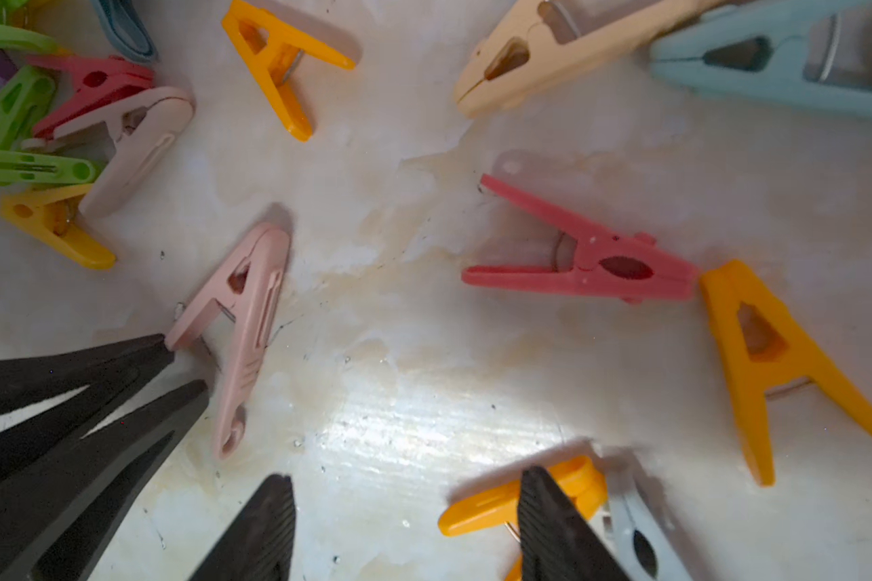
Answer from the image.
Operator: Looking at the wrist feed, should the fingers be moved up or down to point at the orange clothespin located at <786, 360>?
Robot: up
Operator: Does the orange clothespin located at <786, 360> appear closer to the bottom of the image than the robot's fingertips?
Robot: no
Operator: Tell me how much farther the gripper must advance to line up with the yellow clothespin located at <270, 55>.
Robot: about 9.4 centimetres
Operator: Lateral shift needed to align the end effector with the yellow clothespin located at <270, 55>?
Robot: left 4.6 centimetres
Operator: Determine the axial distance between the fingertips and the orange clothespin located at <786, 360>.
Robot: about 2.4 centimetres
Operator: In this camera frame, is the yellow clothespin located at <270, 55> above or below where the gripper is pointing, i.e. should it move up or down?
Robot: up
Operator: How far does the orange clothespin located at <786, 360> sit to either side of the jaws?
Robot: right 8.8 centimetres
